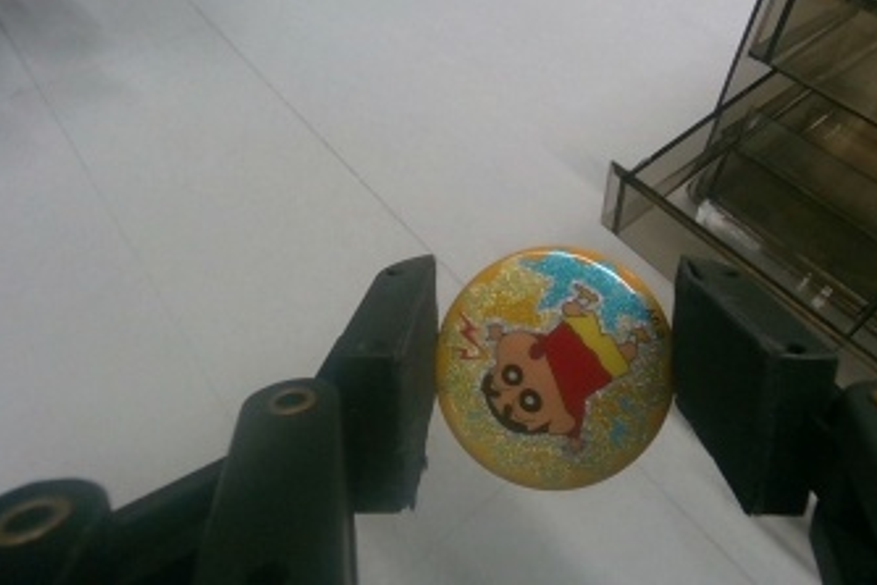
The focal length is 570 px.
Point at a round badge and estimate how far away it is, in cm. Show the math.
Location: (555, 384)
Endpoints: (554, 250), (554, 486)
Apparent span = 486 − 250 = 236 px
Actual span ≈ 3.5 cm
Distance = focal length × actual span / apparent span = 570 × 3.5 / 236 = 8.5 cm
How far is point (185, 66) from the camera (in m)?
0.30
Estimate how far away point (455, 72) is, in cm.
30.0
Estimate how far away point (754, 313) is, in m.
0.08
